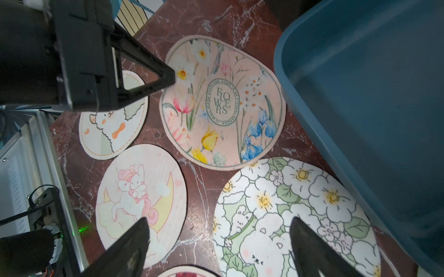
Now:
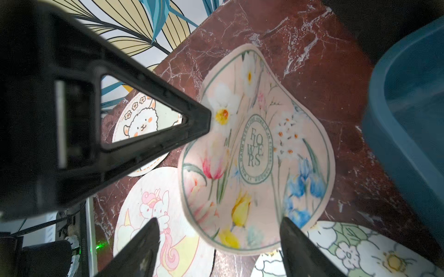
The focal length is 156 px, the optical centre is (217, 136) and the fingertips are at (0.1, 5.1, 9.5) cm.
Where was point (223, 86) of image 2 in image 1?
[180, 57]
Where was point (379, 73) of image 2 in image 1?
[277, 53]
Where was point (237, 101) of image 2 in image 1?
[192, 66]
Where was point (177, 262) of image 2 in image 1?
[157, 217]
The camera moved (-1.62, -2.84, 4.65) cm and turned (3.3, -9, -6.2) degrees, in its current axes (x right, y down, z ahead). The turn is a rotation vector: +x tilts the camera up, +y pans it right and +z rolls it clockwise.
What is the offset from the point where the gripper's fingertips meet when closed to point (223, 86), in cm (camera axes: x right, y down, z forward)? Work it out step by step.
In image 1: (180, 57)
Lens distortion: small, but non-square pixels can throw off triangulation
Estimated depth ≈ 10.6 cm
Right of the camera ≈ 0.4 cm
Down from the camera ≈ -3.2 cm
Offset = (right, down, depth) - fingertips = (0.4, -3.2, 10.6) - (0.1, 5.1, 9.5) = (0.3, -8.3, 1.1) cm
Would closing now pinch that exact spot? no
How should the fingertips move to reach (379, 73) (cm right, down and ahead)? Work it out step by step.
In image 1: (277, 53)
Lens distortion: small
Without the rotation = (277, 53) rotated by (-3.3, 9, 6.2) degrees = (314, 67)
Parallax in x = 314 - 379 = -65 px
Pixels from centre = 314 - 217 = 97 px
Depth = (focal length * move right - pixels from centre * move ahead) / parallax = (156 * (-1.62) - 97 * 4.65) / (-65) = (-252.72 - 451.05) / (-65) = -703.77 / (-65) = 10.8 cm
Right of the camera ≈ 11.2 cm
Down from the camera ≈ -4.1 cm
Offset = (right, down, depth) - fingertips = (11.2, -4.1, 10.8) - (0.1, 5.1, 9.5) = (11.1, -9.2, 1.3) cm
Would closing now pinch that exact spot? no
